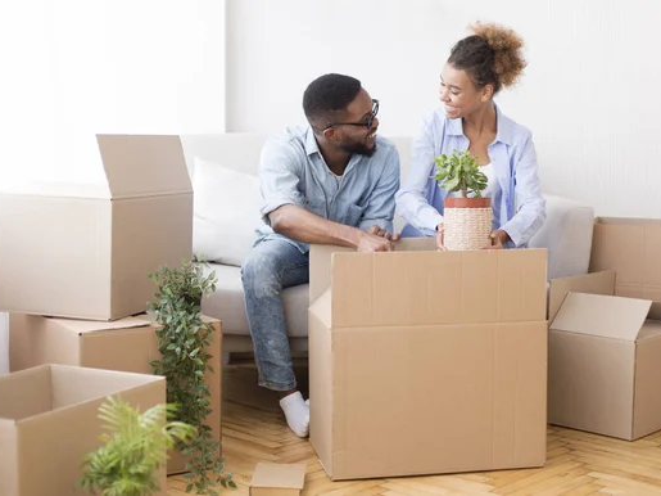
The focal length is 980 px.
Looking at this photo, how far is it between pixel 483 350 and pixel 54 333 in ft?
3.06

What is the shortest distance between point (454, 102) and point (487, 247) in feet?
1.66

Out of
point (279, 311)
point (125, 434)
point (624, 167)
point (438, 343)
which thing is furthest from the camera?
point (624, 167)

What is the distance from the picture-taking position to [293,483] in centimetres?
201

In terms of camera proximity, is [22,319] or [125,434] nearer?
[125,434]

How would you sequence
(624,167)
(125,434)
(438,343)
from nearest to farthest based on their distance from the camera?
(125,434)
(438,343)
(624,167)

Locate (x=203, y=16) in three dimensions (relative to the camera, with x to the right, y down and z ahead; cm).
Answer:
(-43, -79, 334)

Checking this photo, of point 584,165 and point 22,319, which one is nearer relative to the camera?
point 22,319

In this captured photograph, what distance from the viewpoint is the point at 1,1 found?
253 cm

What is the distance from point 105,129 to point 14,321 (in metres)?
0.83

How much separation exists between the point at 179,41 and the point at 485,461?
182 centimetres

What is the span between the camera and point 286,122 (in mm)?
3470

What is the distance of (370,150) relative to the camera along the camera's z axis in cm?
264

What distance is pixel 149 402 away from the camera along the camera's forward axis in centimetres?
175

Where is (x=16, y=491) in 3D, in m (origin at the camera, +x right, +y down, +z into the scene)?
(-0.48, 0.37, 1.48)

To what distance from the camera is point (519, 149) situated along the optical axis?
8.50 feet

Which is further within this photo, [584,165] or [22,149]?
[584,165]

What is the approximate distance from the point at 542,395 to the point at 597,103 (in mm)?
1336

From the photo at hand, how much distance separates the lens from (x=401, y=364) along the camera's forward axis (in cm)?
209

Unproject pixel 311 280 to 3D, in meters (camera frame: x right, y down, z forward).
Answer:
(-0.05, 0.08, 2.31)

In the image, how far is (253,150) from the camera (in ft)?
10.2

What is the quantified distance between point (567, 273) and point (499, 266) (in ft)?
2.37

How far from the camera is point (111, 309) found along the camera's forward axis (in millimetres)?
2119
